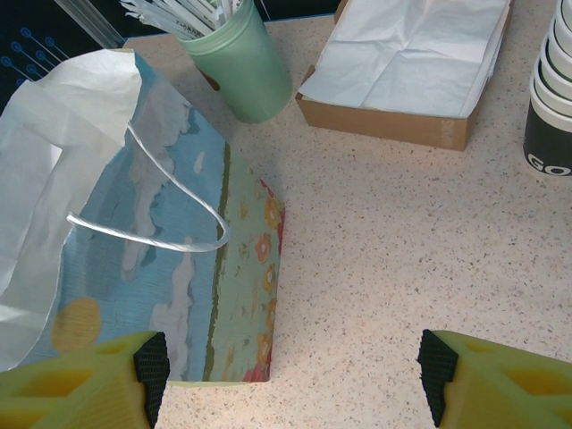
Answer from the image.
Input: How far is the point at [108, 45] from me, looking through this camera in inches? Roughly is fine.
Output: about 32 inches
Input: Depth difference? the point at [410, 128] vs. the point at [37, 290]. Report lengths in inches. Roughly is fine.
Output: about 5 inches
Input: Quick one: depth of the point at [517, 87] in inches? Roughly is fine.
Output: about 16 inches
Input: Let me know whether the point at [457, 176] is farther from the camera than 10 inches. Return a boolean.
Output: true
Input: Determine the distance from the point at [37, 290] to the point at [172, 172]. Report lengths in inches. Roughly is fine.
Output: about 6 inches
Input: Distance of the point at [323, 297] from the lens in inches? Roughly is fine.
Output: about 15 inches
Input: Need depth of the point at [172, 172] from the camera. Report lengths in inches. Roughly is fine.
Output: about 10 inches
